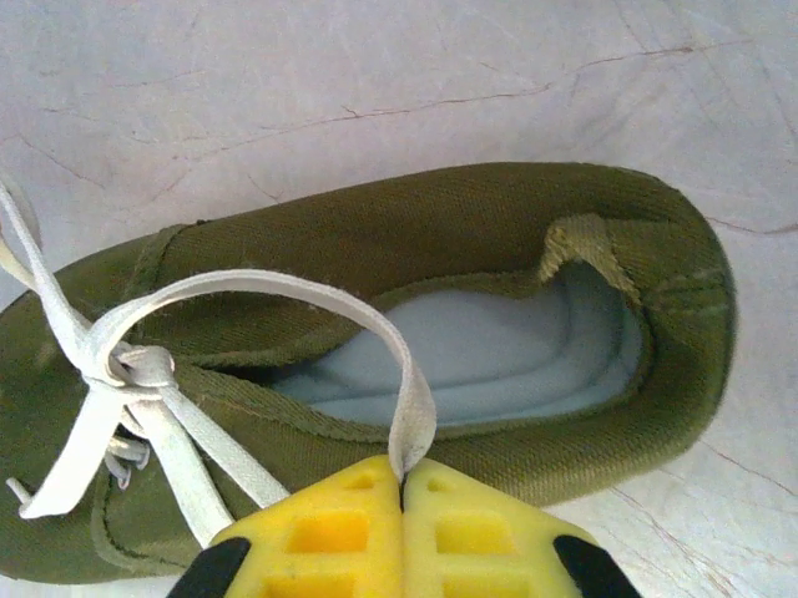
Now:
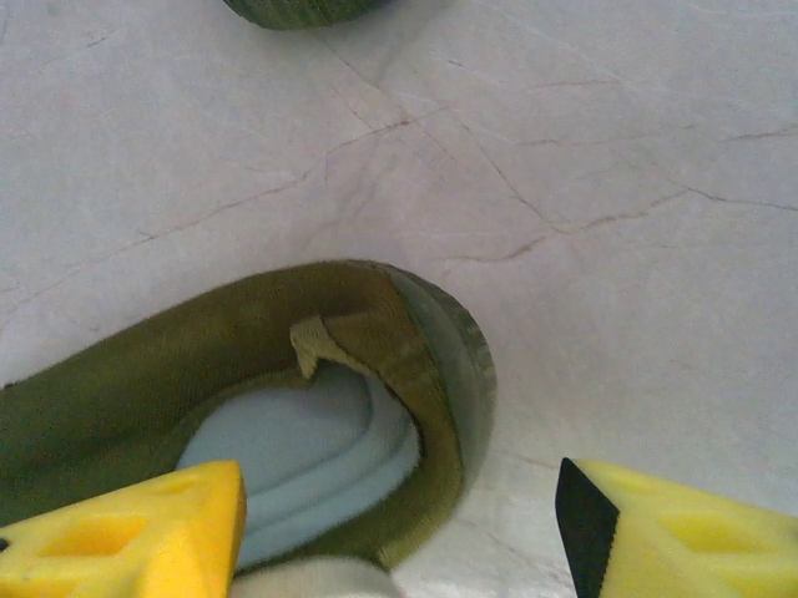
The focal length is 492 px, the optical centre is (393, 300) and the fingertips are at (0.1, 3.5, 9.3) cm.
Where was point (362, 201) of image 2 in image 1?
[607, 129]
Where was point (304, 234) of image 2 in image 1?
[530, 150]
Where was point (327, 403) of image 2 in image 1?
[524, 318]
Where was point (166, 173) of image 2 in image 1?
[388, 51]
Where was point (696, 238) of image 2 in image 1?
out of view
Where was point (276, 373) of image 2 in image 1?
[487, 274]
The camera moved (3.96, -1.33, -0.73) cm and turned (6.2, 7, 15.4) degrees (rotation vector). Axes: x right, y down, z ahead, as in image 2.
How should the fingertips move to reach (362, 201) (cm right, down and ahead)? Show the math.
Same point in image 1: (607, 129)
Lens distortion: small
Corrected for the turn = (607, 129) rotated by (-6.2, -7, -15.4) degrees = (492, 153)
Shift in x = 492 - 362 = 130 px
Pixels from centre = 492 - 393 = 99 px
Depth = (focal length · move right - pixels from centre · move ahead) / shift = (492 · 3.96 - 99 · (-0.73)) / 130 = (1948.32 - (-72.27)) / 130 = 2020.59 / 130 = 15.5 cm
Right of the camera = (x - centre x) · depth / focal length = (362 - 393) · 15.5 / 492 = -1.0 cm
Down from the camera = (y - centre y) · depth / focal length = (201 - 300) · 15.5 / 492 = -3.1 cm
Offset = (right, down, depth) - fingertips = (-1.0, -3.1, 15.5) - (0.1, 3.5, 9.3) = (-1.1, -6.6, 6.2) cm
Would the fingertips close on that exact spot? no
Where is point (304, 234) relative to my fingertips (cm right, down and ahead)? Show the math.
Same point in image 1: (530, 150)
Lens distortion: small
Corrected for the turn = (530, 150) rotated by (-6.2, -7, -15.4) degrees = (430, 187)
Shift in x = 430 - 304 = 126 px
Pixels from centre = 430 - 393 = 37 px
Depth = (focal length · move right - pixels from centre · move ahead) / shift = (492 · 3.96 - 37 · (-0.73)) / 126 = (1948.32 - (-27.01)) / 126 = 1975.33 / 126 = 15.7 cm
Right of the camera = (x - centre x) · depth / focal length = (304 - 393) · 15.7 / 492 = -2.8 cm
Down from the camera = (y - centre y) · depth / focal length = (234 - 300) · 15.7 / 492 = -2.1 cm
Offset = (right, down, depth) - fingertips = (-2.8, -2.1, 15.7) - (0.1, 3.5, 9.3) = (-2.9, -5.6, 6.4) cm
Would the fingertips close on that exact spot? no
